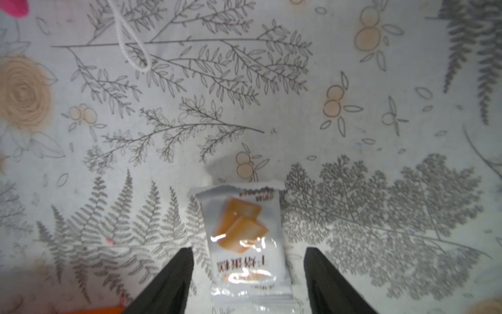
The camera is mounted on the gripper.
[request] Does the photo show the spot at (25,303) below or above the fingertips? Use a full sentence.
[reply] In the photo, the spot at (25,303) is below the fingertips.
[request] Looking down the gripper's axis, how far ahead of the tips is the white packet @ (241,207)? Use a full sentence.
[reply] Looking down the gripper's axis, the fingertips are behind the white packet @ (241,207) by 0.012 m.
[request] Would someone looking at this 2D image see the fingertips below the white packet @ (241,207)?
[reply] Yes.
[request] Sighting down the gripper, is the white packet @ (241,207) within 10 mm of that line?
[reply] No.
